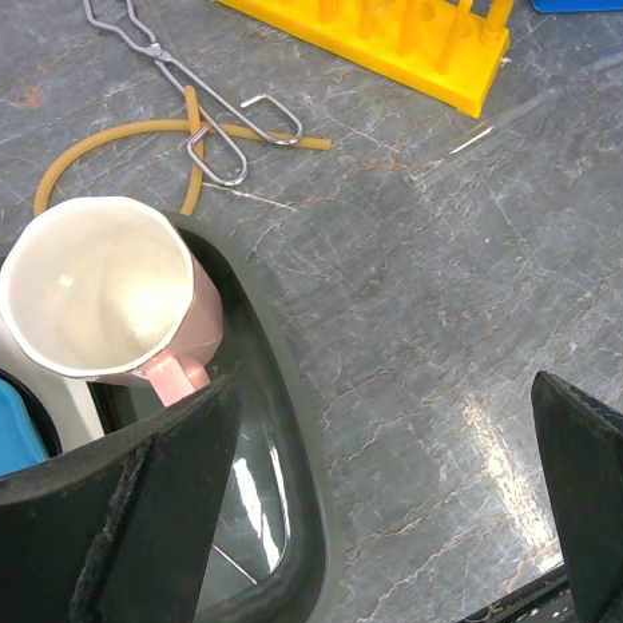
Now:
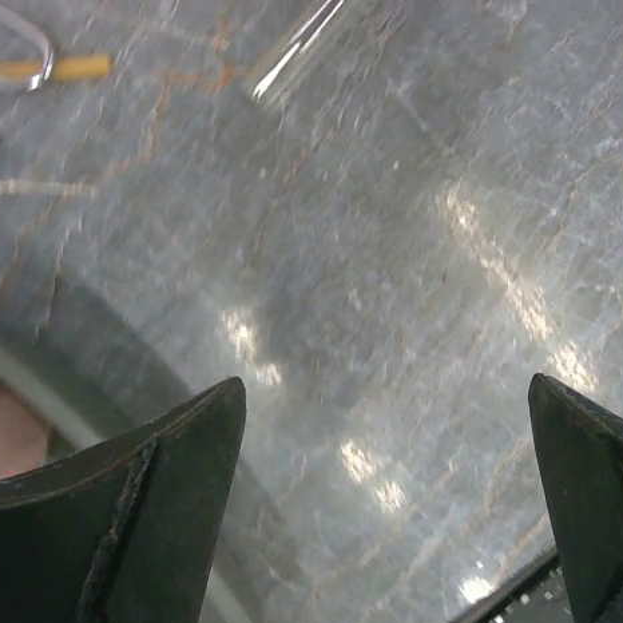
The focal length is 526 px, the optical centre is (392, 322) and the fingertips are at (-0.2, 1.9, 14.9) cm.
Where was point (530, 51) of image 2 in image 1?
[581, 196]
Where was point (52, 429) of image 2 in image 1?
[223, 337]
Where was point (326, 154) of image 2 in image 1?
[444, 223]
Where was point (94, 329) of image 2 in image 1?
[264, 291]
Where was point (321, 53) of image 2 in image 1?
[453, 168]
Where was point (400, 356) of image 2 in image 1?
[466, 366]
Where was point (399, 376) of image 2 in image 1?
[463, 381]
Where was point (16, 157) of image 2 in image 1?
[256, 180]
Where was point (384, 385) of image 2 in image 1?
[451, 385]
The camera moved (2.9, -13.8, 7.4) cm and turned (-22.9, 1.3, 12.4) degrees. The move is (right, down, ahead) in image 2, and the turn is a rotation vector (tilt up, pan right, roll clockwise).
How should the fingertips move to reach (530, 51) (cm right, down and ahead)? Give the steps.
In image 1: (581, 196)
Lens distortion: small
With the camera's turn undone = (581, 196) rotated by (22.9, -1.3, -12.4) degrees = (544, -111)
Shift in y = -111 - 51 = -162 px
Pixels from centre = -111 - 322 = -433 px
Depth = (focal length * move down - pixels from centre * move ahead) / shift = (526 * (-13.8) - (-433) * 7.4) / (-162) = (-7258.8 - (-3204.2)) / (-162) = -4054.6 / (-162) = 25.0 cm
Right of the camera: about 6.6 cm
Down from the camera: about -13.0 cm
Offset = (right, down, depth) - fingertips = (6.6, -13.0, 25.0) - (-0.2, 1.9, 14.9) = (6.8, -14.9, 10.1) cm
Between the fingers? no
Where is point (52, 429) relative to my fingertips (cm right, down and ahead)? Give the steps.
In image 1: (223, 337)
Lens distortion: small
With the camera's turn undone = (223, 337) rotated by (22.9, -1.3, -12.4) degrees = (183, 160)
Shift in y = 160 - 429 = -269 px
Pixels from centre = 160 - 322 = -162 px
Depth = (focal length * move down - pixels from centre * move ahead) / shift = (526 * (-13.8) - (-162) * 7.4) / (-269) = (-7258.8 - (-1198.8)) / (-269) = -6060 / (-269) = 22.5 cm
Right of the camera: about -14.7 cm
Down from the camera: about 4.7 cm
Offset = (right, down, depth) - fingertips = (-14.7, 4.7, 22.5) - (-0.2, 1.9, 14.9) = (-14.5, 2.8, 7.6) cm
Between the fingers? no
